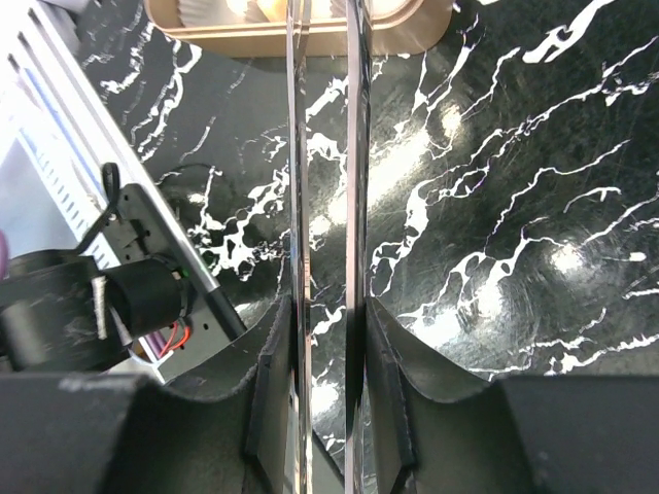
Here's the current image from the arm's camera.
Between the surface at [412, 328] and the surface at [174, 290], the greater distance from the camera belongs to the surface at [174, 290].
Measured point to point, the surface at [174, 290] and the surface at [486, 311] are 244mm apart.
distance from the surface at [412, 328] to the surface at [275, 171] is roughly 152mm
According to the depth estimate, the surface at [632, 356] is 223mm from the camera.
